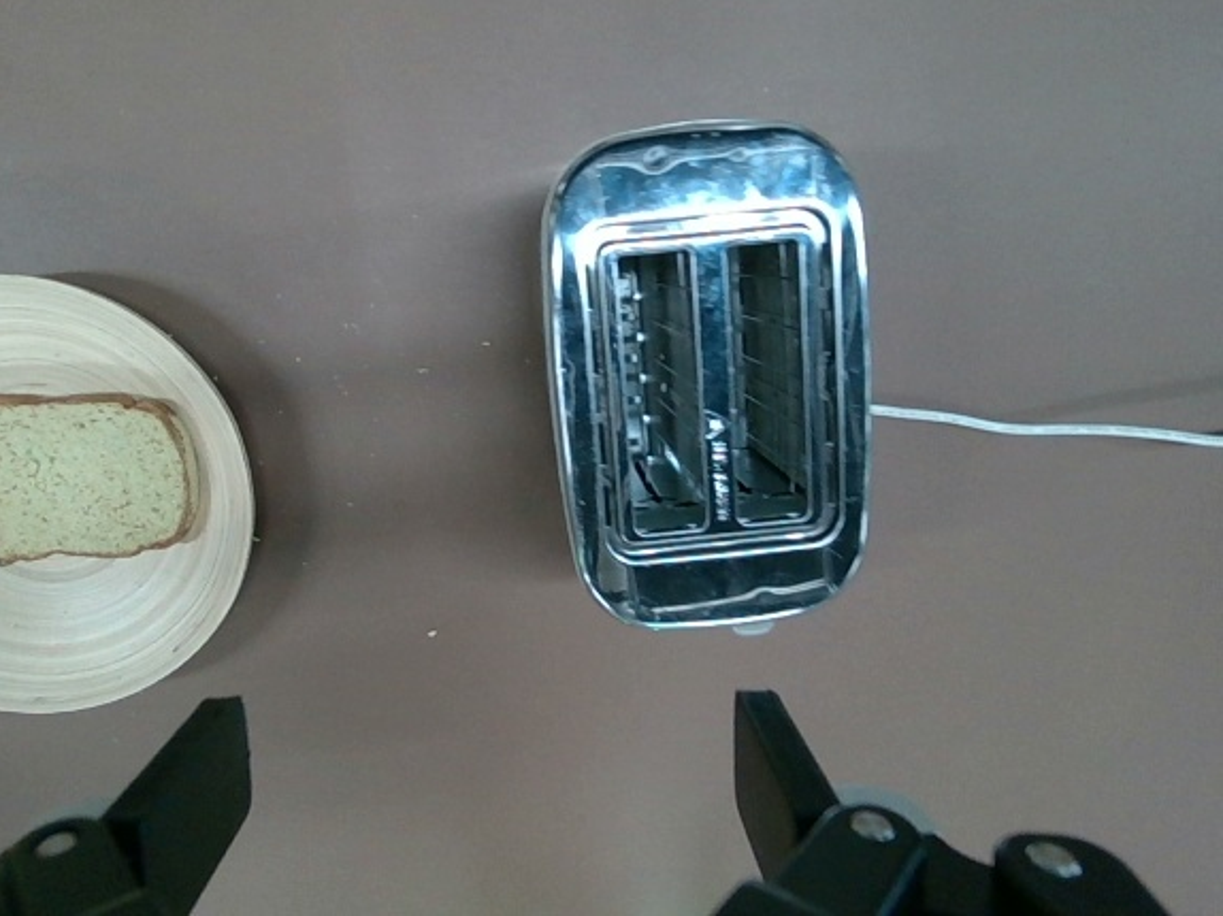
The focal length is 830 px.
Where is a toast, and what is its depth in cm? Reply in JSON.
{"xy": [84, 476], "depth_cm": 56.6}
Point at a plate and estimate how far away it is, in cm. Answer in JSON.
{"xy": [96, 629], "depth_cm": 58.5}
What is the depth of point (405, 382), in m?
0.58
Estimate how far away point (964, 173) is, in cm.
56.0
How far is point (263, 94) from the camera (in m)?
0.54
